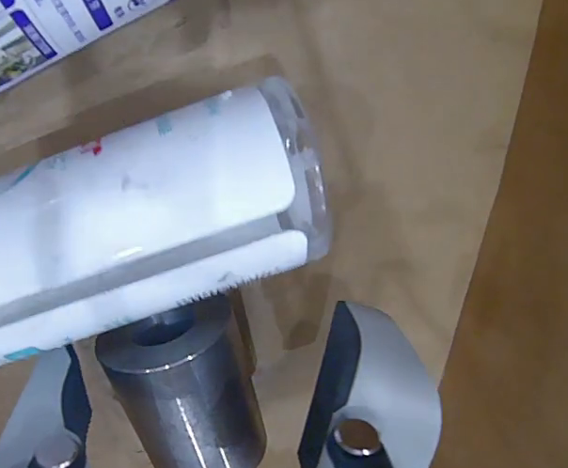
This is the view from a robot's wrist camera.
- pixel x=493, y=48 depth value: 13.2 cm
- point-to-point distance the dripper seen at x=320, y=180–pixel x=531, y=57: Not found
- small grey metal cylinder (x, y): x=185, y=421
